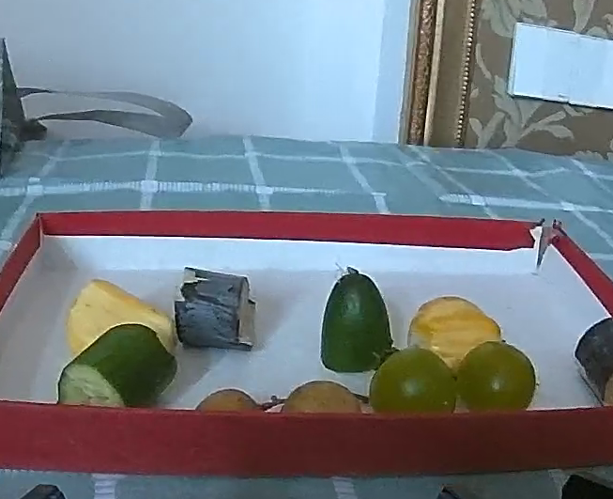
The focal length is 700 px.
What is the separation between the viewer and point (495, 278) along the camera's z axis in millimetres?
431

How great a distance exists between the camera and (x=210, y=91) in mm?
848

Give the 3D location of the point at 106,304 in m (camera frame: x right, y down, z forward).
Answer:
(-0.089, 0.024, 0.305)

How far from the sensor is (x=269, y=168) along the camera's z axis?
61.7cm

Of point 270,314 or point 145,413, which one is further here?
point 270,314

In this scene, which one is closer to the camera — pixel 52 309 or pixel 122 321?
pixel 122 321

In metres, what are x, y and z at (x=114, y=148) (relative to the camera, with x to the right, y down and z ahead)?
(-0.179, -0.098, 0.643)

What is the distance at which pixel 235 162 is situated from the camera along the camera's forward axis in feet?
2.051

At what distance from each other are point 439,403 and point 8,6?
0.729m

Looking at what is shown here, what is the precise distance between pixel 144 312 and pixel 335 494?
0.118 metres

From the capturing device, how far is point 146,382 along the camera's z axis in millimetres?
267

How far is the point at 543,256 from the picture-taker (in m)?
0.438

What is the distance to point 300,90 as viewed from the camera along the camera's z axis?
87.0cm

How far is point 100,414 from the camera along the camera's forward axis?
0.231 meters

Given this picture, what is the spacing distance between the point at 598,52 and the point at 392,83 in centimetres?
27.3

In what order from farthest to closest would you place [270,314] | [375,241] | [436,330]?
[375,241], [270,314], [436,330]

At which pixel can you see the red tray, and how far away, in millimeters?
(314, 441), 245 millimeters

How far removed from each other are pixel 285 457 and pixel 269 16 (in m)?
0.684
